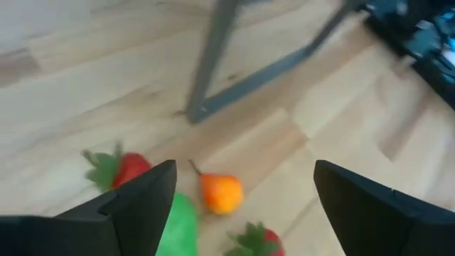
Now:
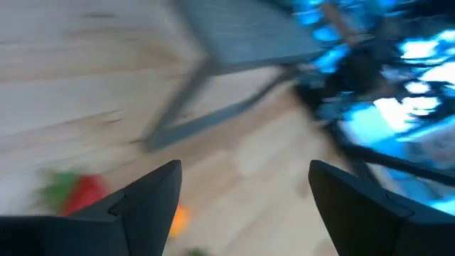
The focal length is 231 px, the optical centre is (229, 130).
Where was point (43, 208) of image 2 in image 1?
[98, 189]
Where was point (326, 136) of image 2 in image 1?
[417, 76]
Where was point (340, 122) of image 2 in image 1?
[438, 55]
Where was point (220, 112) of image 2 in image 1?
[274, 66]
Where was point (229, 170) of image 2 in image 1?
[290, 131]
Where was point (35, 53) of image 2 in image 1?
[71, 36]
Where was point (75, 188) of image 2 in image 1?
[120, 167]
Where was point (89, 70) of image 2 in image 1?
[124, 43]
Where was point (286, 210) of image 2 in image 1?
[367, 172]
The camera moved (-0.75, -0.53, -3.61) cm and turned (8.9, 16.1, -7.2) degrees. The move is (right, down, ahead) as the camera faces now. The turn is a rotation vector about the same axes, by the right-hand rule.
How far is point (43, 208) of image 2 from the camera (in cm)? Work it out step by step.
Match in image 1: (98, 189)
Lens distortion: small
Without the rotation = (98, 189) rotated by (-8.9, -16.1, 7.2) degrees = (-32, 223)
Shift in x = -32 − 43 = -75 px
Pixels from centre = -32 − 229 = -261 px
Depth = (focal length × move right − pixels from centre × move ahead) ÷ shift = (231 × (-0.75) − (-261) × (-3.61)) ÷ (-75) = (-173.25 − 942.21) ÷ (-75) = -1115.46 ÷ (-75) = 14.9 cm
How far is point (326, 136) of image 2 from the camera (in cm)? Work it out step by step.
Match in image 1: (417, 76)
Lens distortion: small
Without the rotation = (417, 76) rotated by (-8.9, -16.1, 7.2) degrees = (328, 135)
Shift in x = 328 − 326 = 2 px, too small to triangulate
Estimated depth ≈ 50.5 cm
